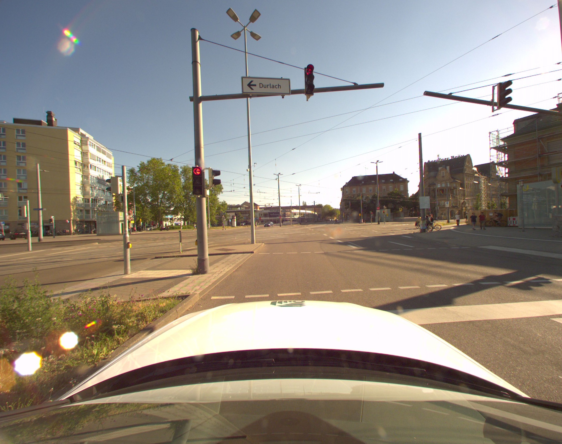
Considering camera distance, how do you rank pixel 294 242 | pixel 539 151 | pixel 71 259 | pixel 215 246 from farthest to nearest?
1. pixel 539 151
2. pixel 294 242
3. pixel 215 246
4. pixel 71 259

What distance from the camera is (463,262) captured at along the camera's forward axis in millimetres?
7477

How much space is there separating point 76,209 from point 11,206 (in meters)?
9.63

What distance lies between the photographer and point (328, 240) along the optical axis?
54.9 ft

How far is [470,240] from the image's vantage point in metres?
14.2

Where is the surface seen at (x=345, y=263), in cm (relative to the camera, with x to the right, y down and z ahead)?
(218, 152, 751)

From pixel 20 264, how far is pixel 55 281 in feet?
19.7

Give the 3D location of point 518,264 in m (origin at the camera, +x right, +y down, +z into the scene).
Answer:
(7.82, 1.44, 7.04)

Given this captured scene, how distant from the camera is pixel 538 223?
745 inches

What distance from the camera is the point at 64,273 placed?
24.3ft

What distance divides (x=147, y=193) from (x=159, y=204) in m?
10.5

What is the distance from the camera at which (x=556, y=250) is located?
922 cm

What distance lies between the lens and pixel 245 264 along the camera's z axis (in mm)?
7652

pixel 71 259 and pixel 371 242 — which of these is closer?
pixel 71 259

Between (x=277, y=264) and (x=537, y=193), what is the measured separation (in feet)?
84.8

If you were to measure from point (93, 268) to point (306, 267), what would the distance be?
8152 mm

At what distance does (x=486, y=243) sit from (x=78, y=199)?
69512mm

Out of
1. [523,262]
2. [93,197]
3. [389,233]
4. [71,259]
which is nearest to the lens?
[523,262]

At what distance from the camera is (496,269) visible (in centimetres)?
645

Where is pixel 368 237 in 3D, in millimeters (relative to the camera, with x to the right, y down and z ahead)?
(7301, 1447, 18298)

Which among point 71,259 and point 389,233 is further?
point 389,233

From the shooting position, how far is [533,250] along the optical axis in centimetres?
965

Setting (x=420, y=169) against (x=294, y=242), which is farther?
(x=420, y=169)
